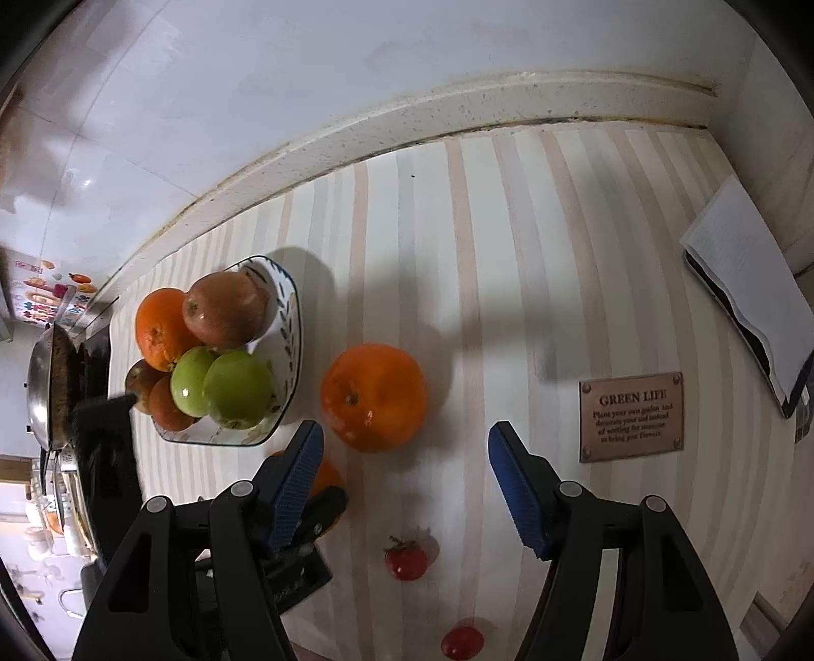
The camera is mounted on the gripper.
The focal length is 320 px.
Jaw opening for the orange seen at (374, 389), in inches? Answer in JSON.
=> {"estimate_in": 2.3}
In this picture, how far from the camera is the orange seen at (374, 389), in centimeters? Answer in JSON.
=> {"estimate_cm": 15.8}
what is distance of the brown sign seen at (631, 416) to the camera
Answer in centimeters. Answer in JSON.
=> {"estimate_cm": 14.7}
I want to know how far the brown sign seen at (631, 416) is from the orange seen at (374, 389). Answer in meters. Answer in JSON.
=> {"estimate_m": 0.151}
